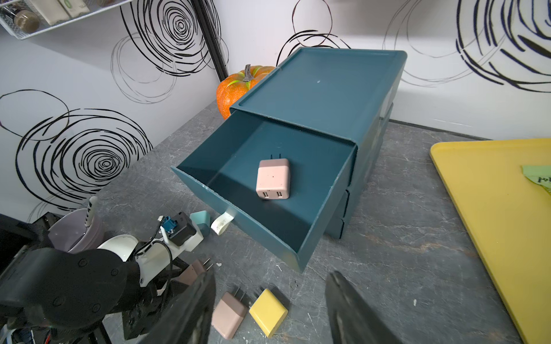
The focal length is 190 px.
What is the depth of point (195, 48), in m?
0.74
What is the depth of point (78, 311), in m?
0.16
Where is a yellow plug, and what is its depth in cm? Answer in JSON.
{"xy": [268, 312], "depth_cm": 28.5}
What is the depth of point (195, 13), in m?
0.70
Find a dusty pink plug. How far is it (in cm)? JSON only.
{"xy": [274, 172], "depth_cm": 24.6}
